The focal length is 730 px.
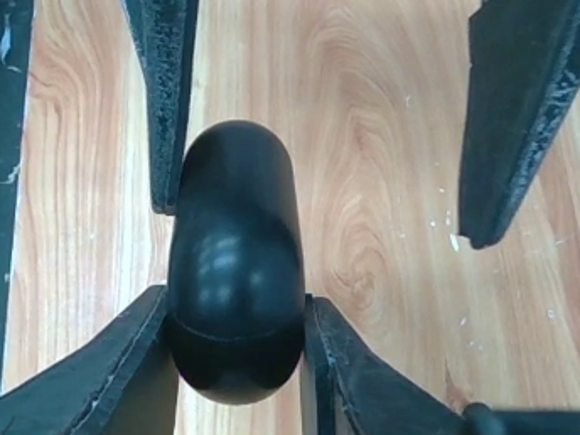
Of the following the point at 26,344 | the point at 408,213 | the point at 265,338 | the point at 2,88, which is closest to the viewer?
the point at 265,338

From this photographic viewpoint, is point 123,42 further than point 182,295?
Yes

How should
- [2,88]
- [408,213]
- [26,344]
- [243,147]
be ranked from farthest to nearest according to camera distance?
[2,88], [408,213], [26,344], [243,147]

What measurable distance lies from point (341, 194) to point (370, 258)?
0.035m

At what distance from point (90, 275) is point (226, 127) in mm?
205

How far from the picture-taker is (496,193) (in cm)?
14.7

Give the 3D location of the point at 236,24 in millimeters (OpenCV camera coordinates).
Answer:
(-29, -105, 393)

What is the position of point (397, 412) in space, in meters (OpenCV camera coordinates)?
(0.013, 0.023, 0.086)

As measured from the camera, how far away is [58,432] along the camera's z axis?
3.14 inches

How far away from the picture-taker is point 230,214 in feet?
0.414

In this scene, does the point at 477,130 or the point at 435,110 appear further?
the point at 435,110

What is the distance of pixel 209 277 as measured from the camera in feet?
0.385

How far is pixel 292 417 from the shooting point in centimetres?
31.5

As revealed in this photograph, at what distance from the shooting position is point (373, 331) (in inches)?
12.99

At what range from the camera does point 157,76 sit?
127 mm

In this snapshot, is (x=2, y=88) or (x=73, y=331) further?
(x=2, y=88)

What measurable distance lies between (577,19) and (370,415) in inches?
3.31

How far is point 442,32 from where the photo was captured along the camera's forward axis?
1.285 ft

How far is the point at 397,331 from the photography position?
33.0cm

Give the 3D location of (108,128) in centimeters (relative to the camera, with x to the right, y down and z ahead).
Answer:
(-9.3, -4.5, 36.8)

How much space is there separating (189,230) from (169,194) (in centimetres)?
1.5

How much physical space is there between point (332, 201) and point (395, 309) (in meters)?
0.061

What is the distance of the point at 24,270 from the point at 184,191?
0.748ft
